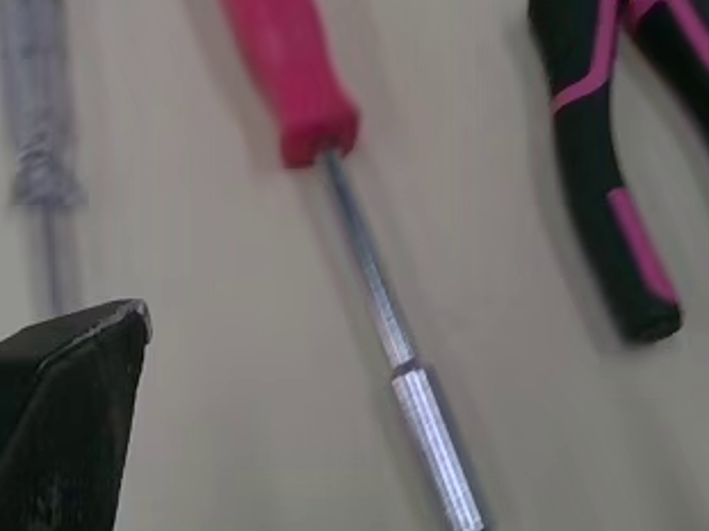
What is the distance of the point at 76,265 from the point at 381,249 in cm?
6.5

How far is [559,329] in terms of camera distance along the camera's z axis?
0.629ft

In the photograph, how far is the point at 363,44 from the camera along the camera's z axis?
225mm

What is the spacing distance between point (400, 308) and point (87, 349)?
11.0 centimetres

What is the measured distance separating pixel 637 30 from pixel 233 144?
0.343ft

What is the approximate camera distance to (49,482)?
0.073 m

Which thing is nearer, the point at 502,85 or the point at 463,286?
the point at 463,286

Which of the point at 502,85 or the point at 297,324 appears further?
the point at 502,85

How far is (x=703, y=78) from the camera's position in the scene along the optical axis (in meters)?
0.210

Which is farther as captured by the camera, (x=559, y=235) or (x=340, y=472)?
(x=559, y=235)

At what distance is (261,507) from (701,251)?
0.112 m

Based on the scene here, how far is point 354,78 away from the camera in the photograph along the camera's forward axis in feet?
0.719

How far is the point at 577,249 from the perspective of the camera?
201 millimetres

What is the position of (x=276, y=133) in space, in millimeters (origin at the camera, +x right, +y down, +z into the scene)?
(-18, -30, 209)

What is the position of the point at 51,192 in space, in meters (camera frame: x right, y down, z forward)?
(-0.064, -0.015, 0.193)

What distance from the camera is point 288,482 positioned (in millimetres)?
173

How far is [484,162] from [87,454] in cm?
14.5

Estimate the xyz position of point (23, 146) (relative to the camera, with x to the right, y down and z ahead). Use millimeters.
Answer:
(-71, -26, 196)

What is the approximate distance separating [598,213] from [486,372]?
4.2cm

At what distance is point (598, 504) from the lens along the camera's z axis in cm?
17.6

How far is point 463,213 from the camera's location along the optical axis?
204 mm
